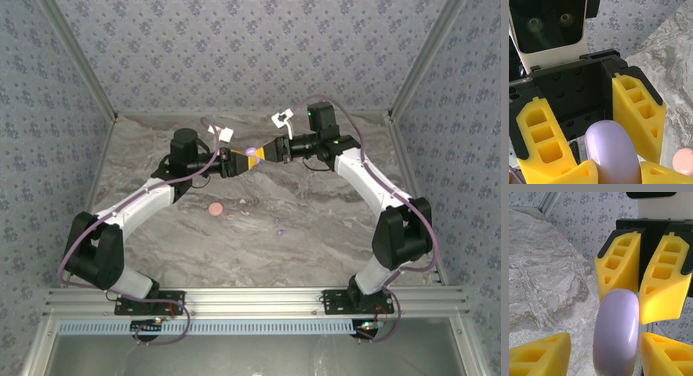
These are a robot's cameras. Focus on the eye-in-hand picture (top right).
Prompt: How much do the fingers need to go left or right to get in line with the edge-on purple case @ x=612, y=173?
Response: Left by 0.3 cm.

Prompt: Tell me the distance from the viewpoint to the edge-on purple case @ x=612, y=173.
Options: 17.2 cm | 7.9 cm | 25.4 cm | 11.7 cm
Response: 7.9 cm

